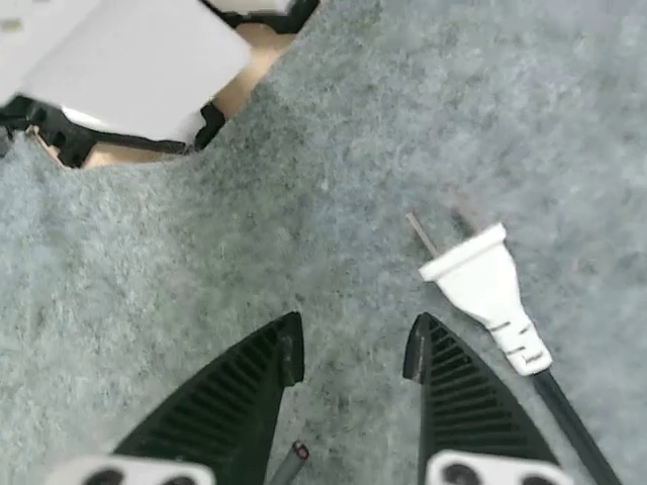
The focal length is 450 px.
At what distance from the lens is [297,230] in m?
0.147

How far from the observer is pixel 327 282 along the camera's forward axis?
14.4cm

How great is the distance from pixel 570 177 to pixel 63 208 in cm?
17.8

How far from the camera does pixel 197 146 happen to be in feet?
0.521

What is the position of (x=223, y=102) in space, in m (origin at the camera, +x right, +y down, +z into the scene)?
(-0.036, -0.048, 0.155)

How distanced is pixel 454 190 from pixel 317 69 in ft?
0.189

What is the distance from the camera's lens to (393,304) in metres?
0.138

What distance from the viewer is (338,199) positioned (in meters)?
0.143

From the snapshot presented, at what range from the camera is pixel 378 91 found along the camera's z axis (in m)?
0.139

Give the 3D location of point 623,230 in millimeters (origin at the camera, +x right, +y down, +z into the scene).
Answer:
(76, -3, 119)

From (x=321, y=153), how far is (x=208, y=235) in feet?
0.162

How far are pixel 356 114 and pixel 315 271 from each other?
5.1 cm

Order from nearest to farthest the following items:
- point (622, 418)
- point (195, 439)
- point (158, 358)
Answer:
point (195, 439) < point (622, 418) < point (158, 358)

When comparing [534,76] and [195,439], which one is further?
[534,76]

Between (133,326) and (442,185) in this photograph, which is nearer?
(442,185)

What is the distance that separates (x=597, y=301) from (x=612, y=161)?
3.7 centimetres

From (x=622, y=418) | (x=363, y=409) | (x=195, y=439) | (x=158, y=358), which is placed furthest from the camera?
(x=158, y=358)

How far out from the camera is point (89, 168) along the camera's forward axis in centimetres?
17.5

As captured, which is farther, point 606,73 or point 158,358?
point 158,358

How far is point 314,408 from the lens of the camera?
0.479ft

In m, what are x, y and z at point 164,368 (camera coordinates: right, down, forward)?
(-0.060, 0.045, 0.165)

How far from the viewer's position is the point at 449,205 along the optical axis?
132mm
